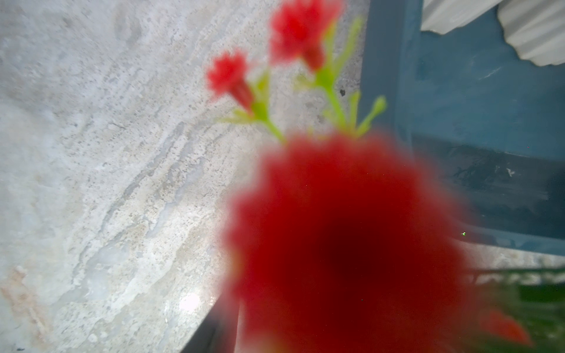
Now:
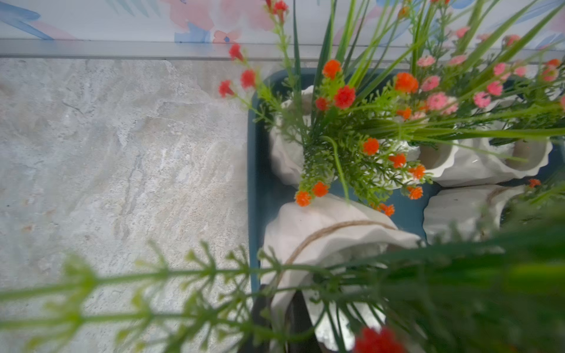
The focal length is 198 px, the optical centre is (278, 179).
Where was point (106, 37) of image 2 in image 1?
out of view
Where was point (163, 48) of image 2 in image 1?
out of view
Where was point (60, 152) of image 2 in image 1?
out of view
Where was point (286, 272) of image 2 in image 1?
moved
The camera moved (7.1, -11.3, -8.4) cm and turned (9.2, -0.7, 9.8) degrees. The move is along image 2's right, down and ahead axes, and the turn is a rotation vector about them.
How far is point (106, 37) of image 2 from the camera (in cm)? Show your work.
In image 1: out of view, so can't triangulate
Estimated depth ~ 26.9 cm
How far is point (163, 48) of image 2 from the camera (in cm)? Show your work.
In image 1: out of view, so can't triangulate
Estimated depth ~ 27.5 cm
